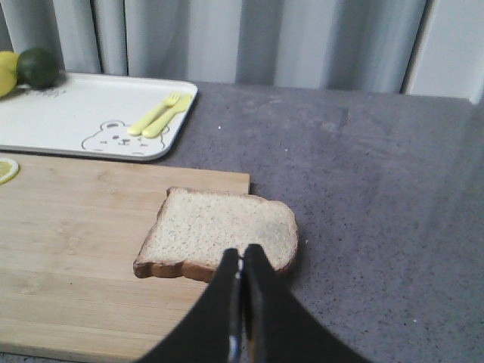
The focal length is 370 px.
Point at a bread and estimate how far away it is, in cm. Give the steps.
Pixel: (200, 223)
Endpoints: (149, 231), (297, 241)
Size in pixels = sqrt((297 - 149)**2 + (241 - 231)**2) = 148 px
Physical size ~ 13.6 cm
Distance = focal length * physical size / size in pixels = 370 * 13.6 / 148 = 34.0 cm
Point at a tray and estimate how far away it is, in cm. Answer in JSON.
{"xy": [81, 117], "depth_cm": 58.0}
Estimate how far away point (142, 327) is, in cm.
28.2
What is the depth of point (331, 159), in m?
0.52
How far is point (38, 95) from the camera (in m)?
0.64
